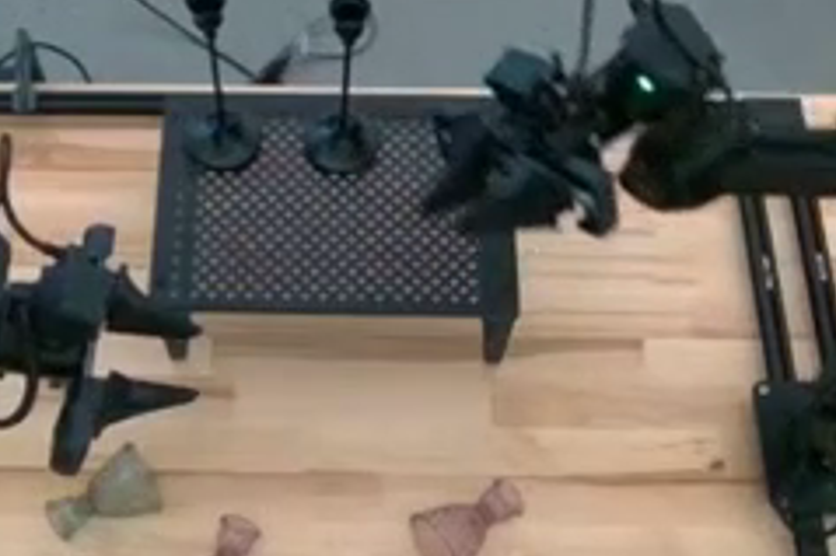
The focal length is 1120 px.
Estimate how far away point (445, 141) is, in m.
0.92
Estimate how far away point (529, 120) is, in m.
0.84
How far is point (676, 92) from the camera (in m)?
0.80
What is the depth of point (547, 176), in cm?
79.9
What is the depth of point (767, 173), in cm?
79.1
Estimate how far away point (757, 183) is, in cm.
80.7
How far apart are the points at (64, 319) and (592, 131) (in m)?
0.42
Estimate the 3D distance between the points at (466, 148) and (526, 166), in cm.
6.2
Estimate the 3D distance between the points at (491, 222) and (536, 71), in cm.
11.3
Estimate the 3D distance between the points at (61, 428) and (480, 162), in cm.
37.7
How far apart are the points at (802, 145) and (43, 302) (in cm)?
53.5
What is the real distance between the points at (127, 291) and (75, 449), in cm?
12.7
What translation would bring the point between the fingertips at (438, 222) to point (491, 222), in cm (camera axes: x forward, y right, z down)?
-1.3, 3.7, 0.1
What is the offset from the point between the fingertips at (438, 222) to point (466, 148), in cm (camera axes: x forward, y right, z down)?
2.7, 2.5, -5.8
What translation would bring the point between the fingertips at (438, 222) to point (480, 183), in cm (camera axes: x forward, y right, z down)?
4.7, 3.9, -3.2
